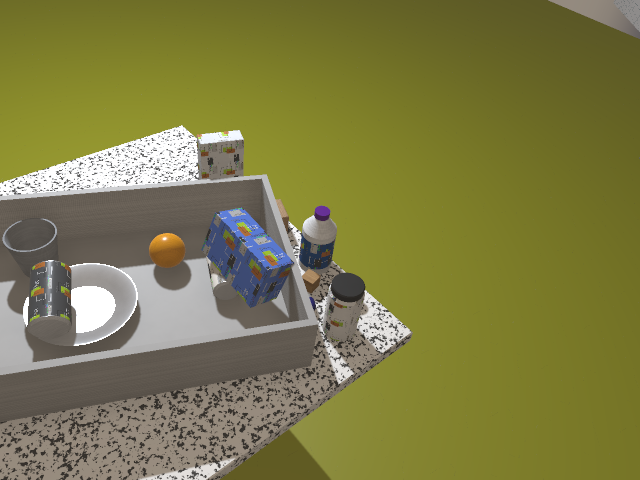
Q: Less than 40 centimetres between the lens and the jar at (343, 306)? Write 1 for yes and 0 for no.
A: 0
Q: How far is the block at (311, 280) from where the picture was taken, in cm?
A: Maybe 109.1 centimetres.
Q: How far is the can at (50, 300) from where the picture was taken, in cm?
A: The depth is 91.2 centimetres.
